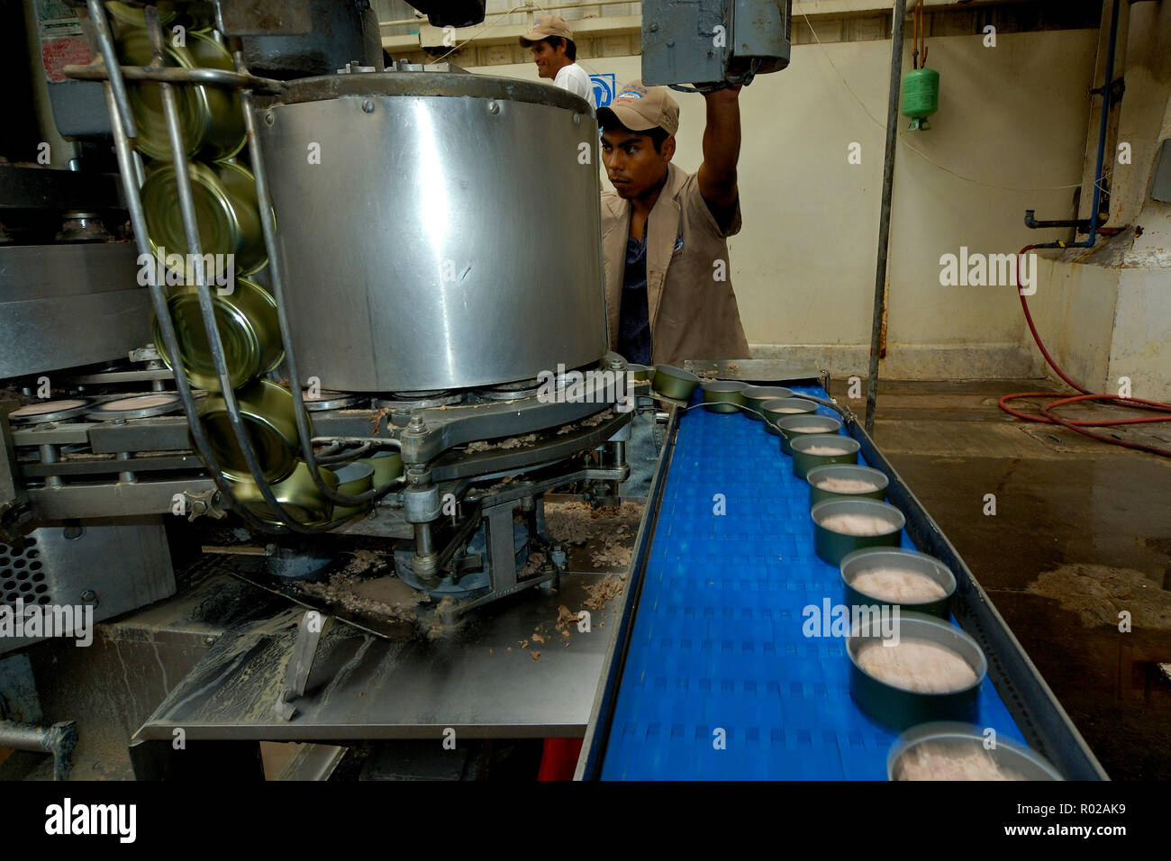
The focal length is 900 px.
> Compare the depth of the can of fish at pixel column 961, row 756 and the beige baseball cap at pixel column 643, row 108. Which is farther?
the beige baseball cap
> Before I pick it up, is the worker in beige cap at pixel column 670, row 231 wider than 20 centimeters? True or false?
true
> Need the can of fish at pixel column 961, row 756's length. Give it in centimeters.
approx. 16 centimeters
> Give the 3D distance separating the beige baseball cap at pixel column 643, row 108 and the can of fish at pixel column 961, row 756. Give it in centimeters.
approx. 183 centimeters
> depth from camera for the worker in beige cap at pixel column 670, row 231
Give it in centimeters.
approx. 248 centimeters
